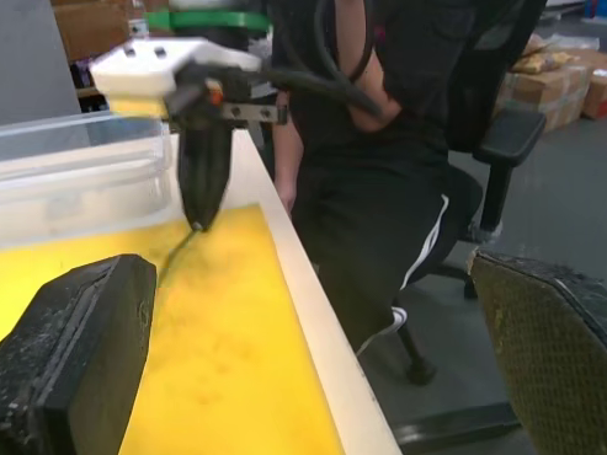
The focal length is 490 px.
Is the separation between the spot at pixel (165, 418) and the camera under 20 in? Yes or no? Yes.
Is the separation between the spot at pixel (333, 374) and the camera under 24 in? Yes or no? Yes.
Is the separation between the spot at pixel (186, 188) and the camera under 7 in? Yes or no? No.
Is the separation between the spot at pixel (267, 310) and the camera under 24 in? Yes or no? Yes.
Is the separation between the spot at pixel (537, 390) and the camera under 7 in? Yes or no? Yes.
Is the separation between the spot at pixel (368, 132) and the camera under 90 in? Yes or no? Yes.
